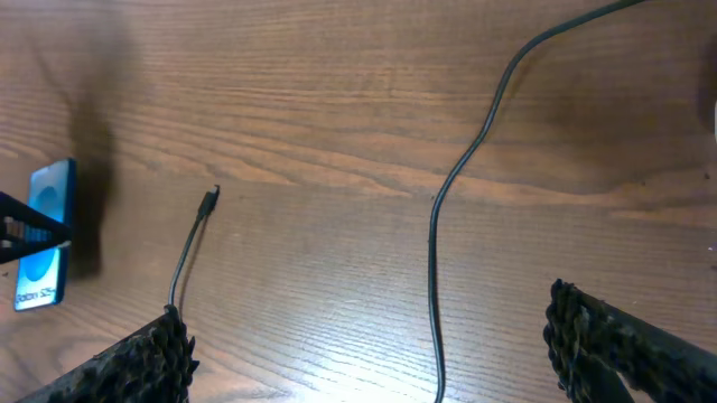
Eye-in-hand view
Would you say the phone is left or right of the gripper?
I'd say left.
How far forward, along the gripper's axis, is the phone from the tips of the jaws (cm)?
Still 22.1 centimeters.
